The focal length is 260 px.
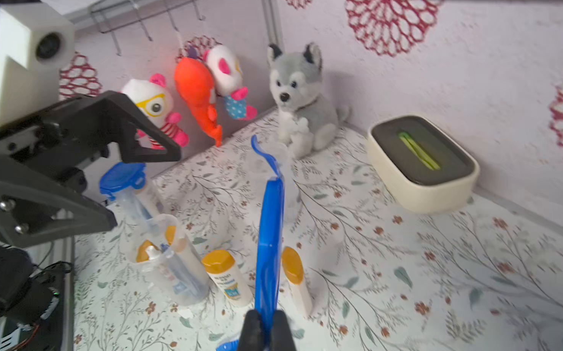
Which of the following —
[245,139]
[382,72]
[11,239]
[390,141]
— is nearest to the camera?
[11,239]

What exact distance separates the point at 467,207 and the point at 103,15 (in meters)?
0.808

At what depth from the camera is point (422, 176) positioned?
1.414 ft

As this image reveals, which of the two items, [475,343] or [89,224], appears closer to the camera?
[89,224]

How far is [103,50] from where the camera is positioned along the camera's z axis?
57.6 centimetres

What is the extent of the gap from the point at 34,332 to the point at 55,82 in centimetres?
48.1

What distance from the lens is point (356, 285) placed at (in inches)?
15.60

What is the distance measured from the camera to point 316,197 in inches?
21.17

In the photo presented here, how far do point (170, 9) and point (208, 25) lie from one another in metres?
0.109

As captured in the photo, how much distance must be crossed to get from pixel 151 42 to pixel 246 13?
11.10 inches

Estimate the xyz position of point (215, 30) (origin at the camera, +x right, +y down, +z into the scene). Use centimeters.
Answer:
(-18.5, -37.6, 70.7)

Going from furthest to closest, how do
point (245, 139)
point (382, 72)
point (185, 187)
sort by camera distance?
point (245, 139) → point (185, 187) → point (382, 72)

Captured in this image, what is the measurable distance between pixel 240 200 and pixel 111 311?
1.015 ft

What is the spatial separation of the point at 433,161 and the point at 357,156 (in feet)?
0.557

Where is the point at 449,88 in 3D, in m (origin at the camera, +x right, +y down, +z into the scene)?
(0.297, -0.144, 0.476)

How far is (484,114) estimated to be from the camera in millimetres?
452

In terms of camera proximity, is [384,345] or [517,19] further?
[517,19]

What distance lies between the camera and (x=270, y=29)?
0.786 m

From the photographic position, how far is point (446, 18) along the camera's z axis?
1.407ft

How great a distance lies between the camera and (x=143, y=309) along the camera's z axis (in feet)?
1.408

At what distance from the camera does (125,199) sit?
0.476m

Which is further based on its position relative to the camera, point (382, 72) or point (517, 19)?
point (382, 72)

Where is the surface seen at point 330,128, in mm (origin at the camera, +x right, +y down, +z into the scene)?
(115, -104, 622)
